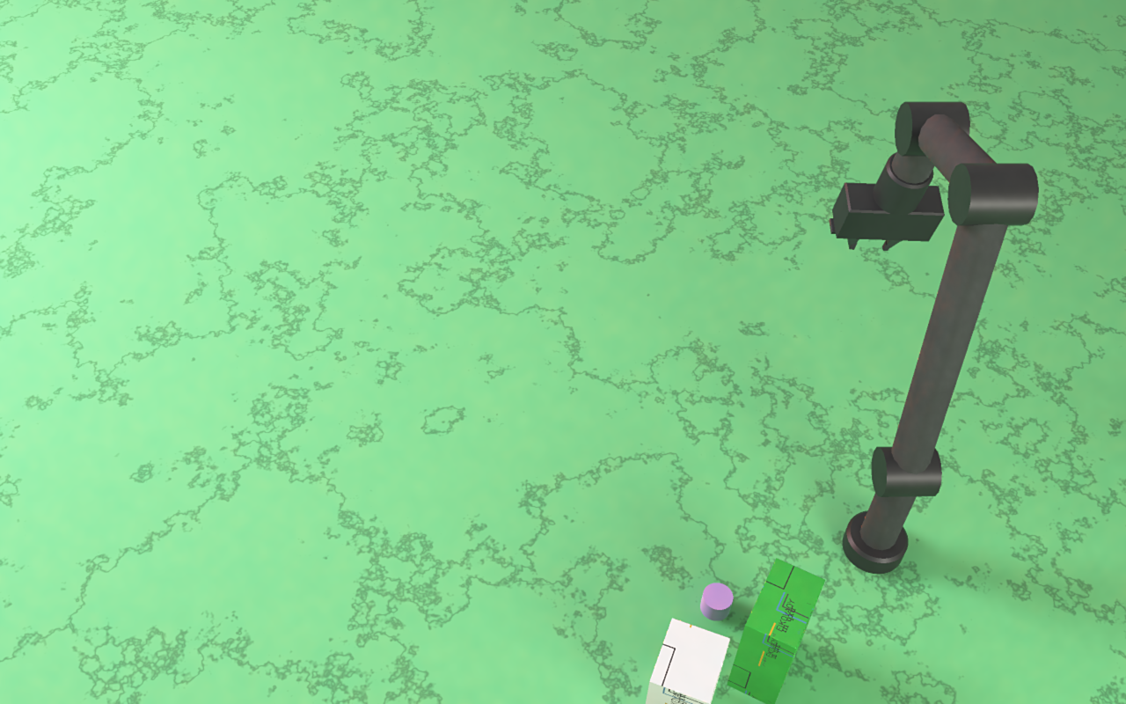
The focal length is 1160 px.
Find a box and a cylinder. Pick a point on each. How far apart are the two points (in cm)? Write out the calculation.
Box: pixel (774, 631), depth ~ 125.3 cm
Cylinder: pixel (716, 601), depth ~ 141.2 cm
Offset across the image ~ 4.2 cm
Depth offset = 141.2 - 125.3 = 15.9 cm
Distance = sqrt(offset across the image**2 + depth offset**2) = sqrt(4.2**2 + 15.9**2) = 16.4 cm
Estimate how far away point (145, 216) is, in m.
1.87
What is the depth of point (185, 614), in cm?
141.3
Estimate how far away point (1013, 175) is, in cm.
108.9
